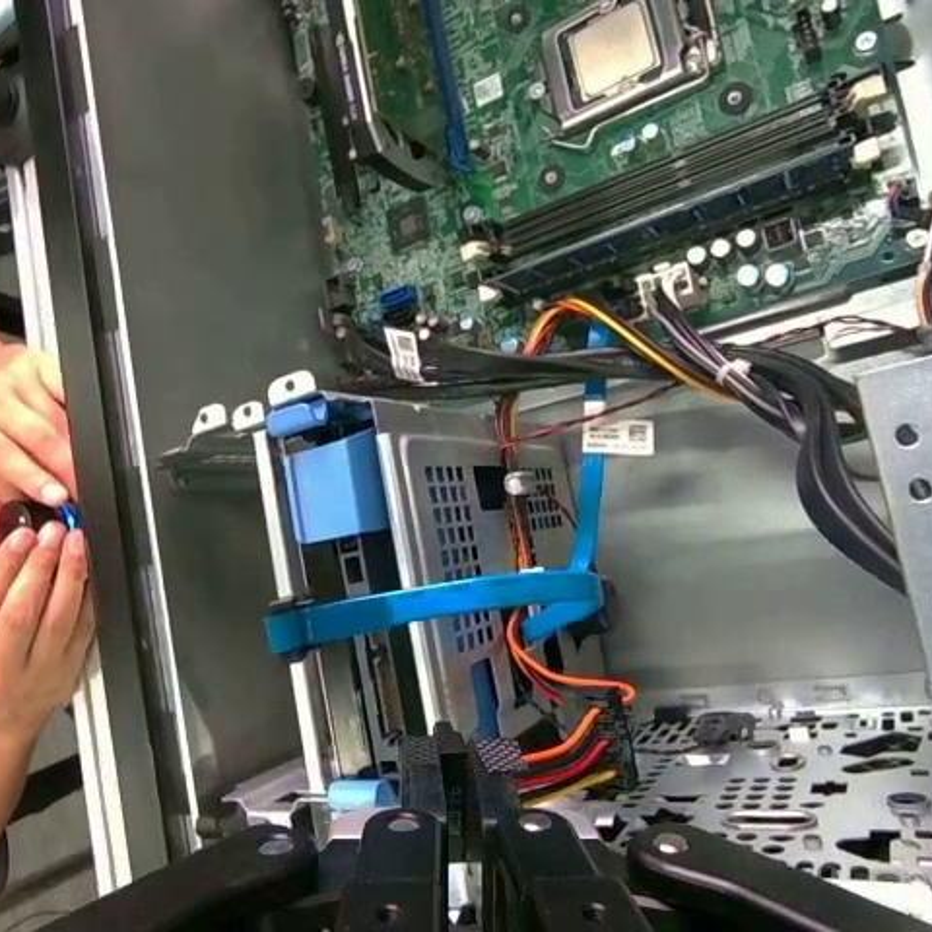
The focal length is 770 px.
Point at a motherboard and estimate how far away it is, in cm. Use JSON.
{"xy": [531, 154], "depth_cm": 33.6}
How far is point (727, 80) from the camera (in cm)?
29.3
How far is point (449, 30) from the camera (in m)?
0.358
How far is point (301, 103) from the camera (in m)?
0.403
